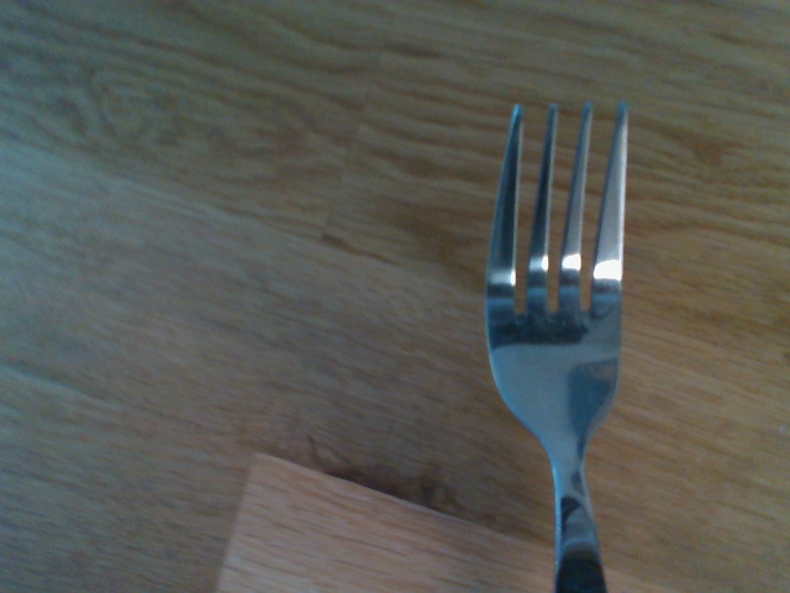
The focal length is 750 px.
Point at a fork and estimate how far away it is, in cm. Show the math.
Pixel: (556, 358)
Opposite edges: (487, 344), (619, 348)
Size in the image = sqrt((619 - 487)^2 + (348 - 344)^2) = 132 px
Physical size: about 2.8 cm
Depth = focal length * physical size / size in the image = 750 * 2.8 / 132 = 15.9 cm
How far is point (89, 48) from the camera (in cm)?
18.0
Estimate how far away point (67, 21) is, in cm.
18.2
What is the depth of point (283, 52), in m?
0.176
